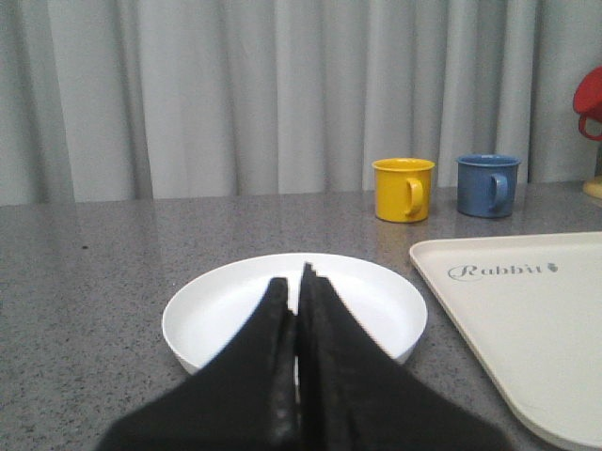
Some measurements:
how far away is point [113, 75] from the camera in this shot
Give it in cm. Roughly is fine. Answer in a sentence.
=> The camera is separated from point [113, 75] by 68 centimeters.
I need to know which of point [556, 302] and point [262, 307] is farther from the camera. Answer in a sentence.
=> Of the two, point [556, 302] and point [262, 307], the farther is point [556, 302].
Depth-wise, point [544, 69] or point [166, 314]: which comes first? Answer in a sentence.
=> Checking point [544, 69] against point [166, 314], the one with less depth is point [166, 314].
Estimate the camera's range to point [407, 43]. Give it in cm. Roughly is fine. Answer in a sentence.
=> Measured from the camera, point [407, 43] is 69 centimeters away.
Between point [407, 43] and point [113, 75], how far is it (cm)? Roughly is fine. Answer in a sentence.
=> Point [113, 75] and point [407, 43] are 44 centimeters apart.
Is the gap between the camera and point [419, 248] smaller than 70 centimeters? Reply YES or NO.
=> YES.
